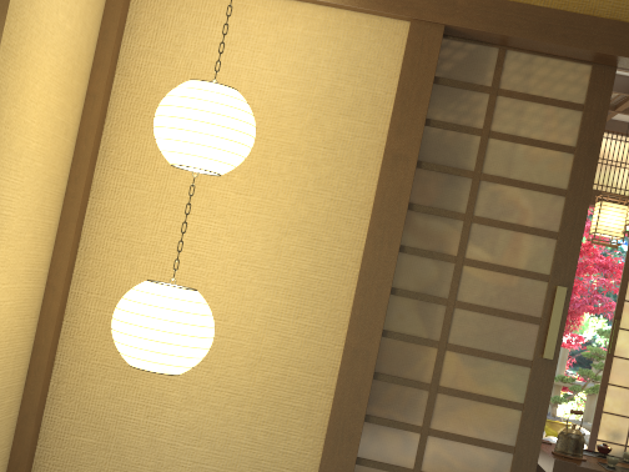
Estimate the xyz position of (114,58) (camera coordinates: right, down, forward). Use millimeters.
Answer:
(-824, -731, 4536)

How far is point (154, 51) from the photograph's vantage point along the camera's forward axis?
15.1ft

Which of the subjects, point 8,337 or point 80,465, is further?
point 80,465

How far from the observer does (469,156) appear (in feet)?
15.2

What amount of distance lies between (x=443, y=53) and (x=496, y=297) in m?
1.05

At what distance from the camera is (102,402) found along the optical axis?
454 centimetres

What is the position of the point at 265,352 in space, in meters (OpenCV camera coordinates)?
(-0.20, 0.48, 4.51)

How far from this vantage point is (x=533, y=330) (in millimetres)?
4595

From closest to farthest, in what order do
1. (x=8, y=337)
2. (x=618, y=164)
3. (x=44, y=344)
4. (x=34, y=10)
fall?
(x=34, y=10) → (x=8, y=337) → (x=44, y=344) → (x=618, y=164)

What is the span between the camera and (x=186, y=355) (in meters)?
3.74

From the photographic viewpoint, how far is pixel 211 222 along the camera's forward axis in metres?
4.55

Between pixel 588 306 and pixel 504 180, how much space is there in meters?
9.36

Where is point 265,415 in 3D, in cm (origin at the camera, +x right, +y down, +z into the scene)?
(-20, 73, 450)

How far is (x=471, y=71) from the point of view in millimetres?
4659

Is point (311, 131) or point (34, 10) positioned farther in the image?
point (311, 131)

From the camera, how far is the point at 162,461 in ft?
14.8

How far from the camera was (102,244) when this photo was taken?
4.57 metres

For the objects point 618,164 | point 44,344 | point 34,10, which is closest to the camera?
point 34,10

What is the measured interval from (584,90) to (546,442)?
3.49 meters

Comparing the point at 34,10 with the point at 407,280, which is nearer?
the point at 34,10

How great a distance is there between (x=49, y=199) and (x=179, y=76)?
0.76 metres

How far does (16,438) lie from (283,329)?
117 centimetres

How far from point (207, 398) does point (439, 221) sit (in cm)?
121
